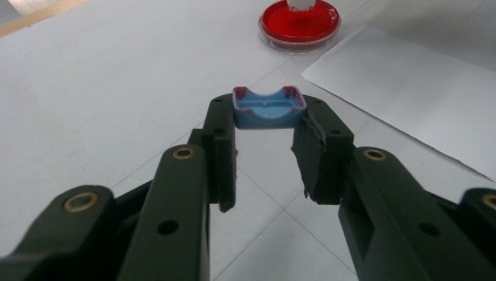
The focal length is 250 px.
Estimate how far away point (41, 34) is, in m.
0.298
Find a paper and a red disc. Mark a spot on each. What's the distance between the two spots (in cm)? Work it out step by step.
Paper: pixel (424, 90), depth ≈ 19.5 cm
Red disc: pixel (291, 26), depth ≈ 24.1 cm
Gap across the image ≈ 11.8 cm
Depth gap = 24.1 − 19.5 = 4.6 cm
Straight-line distance = √(gap across the image² + depth gap²) = √(11.8² + 4.6²) = 12.7 cm
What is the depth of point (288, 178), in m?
0.160
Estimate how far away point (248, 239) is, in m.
0.140
